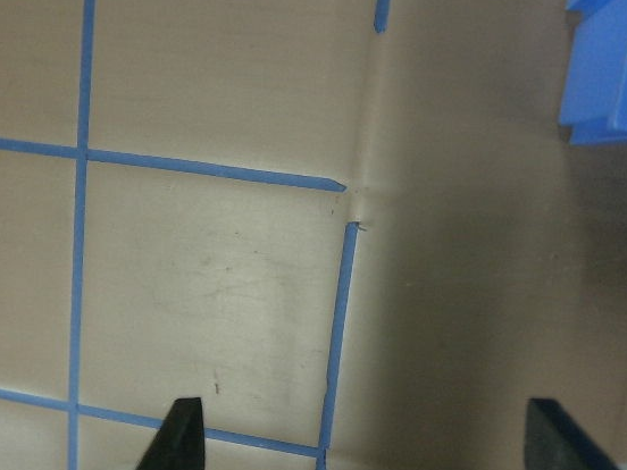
Estimate depth: the spot at (448,400). Use cm. Roughly is fine. Return JSON. Answer: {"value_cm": 44}
What's the as-the-crow-flies distance from the spot at (593,386) to the spot at (233,261) in cm? Roughly is fine. Return JSON. Answer: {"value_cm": 31}
dist the spot at (448,400) to the spot at (386,206) in cm? Roughly is fine. Return JSON. Answer: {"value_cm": 17}
